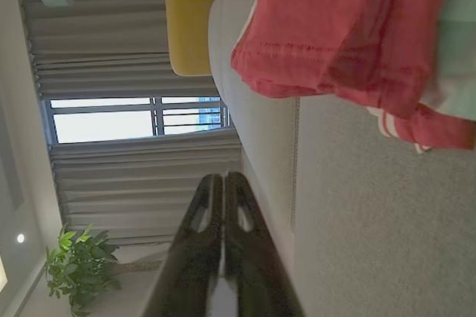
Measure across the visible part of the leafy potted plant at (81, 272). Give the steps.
Physical span ≈ 58.1 cm
Edge pixels: (47, 275), (112, 270)
Span in the image = √((112 - 47)² + (275 - 270)²) = 65 px
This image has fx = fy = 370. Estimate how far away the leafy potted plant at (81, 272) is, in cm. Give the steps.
Distance = focal length · physical span / span in the image = 370 · 58.1 / 65 = 330.7 cm
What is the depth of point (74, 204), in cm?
411.5
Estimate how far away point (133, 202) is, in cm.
413.9
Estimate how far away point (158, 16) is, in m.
3.488
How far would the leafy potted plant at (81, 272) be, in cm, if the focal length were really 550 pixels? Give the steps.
Distance = focal length · physical span / span in the image = 550 · 58.1 / 65 = 491.6 cm
